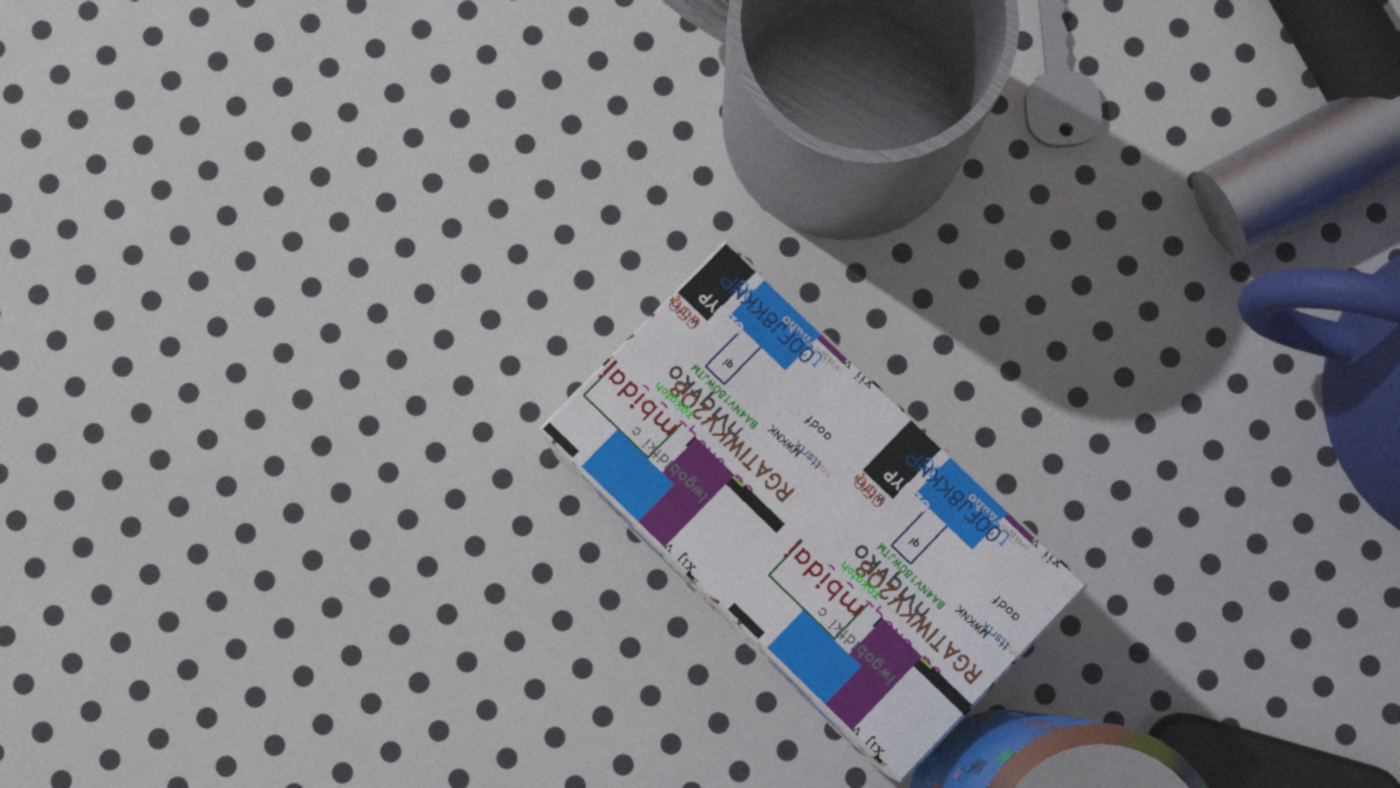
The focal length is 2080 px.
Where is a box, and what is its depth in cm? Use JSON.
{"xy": [811, 512], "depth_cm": 48.9}
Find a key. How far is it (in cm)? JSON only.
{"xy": [1060, 89], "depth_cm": 57.8}
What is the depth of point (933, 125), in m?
0.58
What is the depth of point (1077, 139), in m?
0.58
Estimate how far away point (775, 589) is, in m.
0.49
